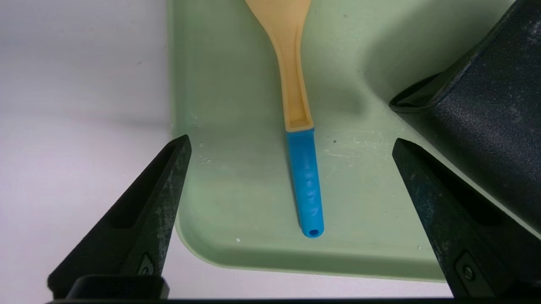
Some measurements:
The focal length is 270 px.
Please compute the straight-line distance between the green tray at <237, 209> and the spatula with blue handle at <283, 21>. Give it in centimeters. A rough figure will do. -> about 11cm
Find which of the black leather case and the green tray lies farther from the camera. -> the green tray
